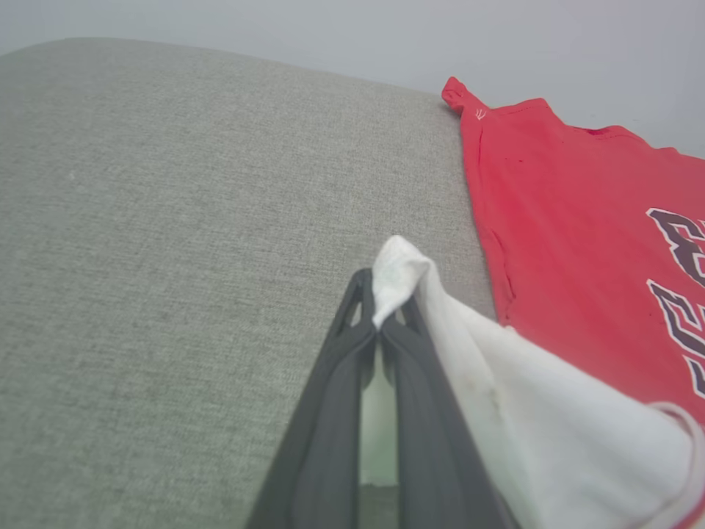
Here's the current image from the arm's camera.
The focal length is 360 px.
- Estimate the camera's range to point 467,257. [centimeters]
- 18.7 centimeters
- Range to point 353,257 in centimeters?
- 17.8 centimeters
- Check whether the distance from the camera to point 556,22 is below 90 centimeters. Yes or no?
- yes
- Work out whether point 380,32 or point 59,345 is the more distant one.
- point 380,32
